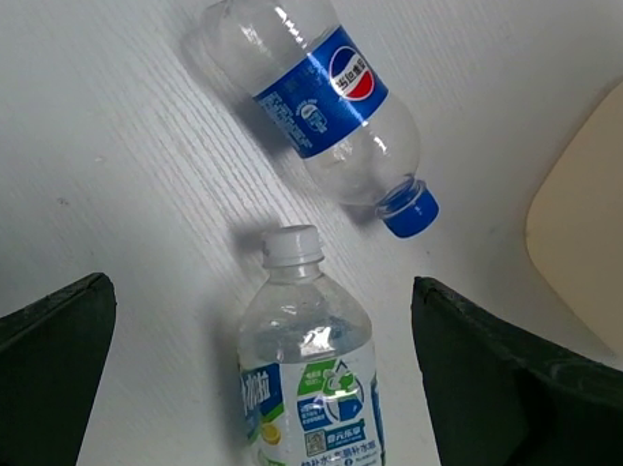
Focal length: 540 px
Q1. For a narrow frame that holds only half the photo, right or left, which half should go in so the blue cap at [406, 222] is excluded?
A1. Left.

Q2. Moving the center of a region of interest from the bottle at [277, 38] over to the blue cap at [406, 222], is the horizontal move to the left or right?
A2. Right.

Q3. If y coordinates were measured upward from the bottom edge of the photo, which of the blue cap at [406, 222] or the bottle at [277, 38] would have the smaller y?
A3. The blue cap.

